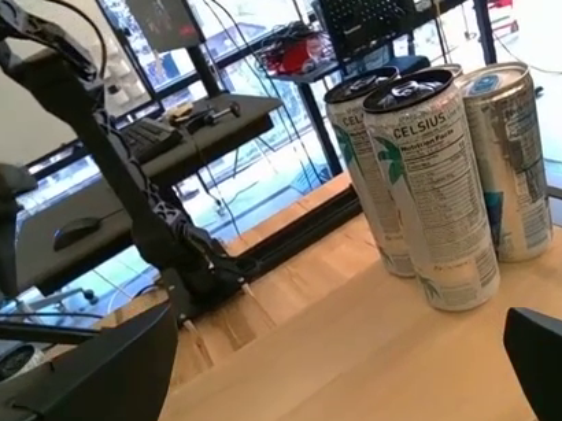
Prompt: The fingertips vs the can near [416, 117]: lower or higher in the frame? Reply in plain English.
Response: In the frame, the fingertips appear lower than the can near [416, 117].

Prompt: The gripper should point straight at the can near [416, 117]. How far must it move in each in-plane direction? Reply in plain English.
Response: In the plane normal to the approach direction, the tool must move to align with the can near [416, 117] by 1.8 inches right and 1.5 inches up.

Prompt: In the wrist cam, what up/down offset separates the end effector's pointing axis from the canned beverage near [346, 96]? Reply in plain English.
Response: According to the wrist camera, the canned beverage near [346, 96] sits relative to the claw's center line at 1.8 inches up.

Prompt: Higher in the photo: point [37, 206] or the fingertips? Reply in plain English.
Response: Point [37, 206] is higher in the photo.

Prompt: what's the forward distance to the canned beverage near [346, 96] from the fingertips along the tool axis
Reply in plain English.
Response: Counting only the direction the gripper points, the canned beverage near [346, 96] is ahead of the jaw tips by 8.5 inches.

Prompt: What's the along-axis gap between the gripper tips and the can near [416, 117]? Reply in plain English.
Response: For the fingertips to be even with the can near [416, 117], the arm must advance 5.9 inches.

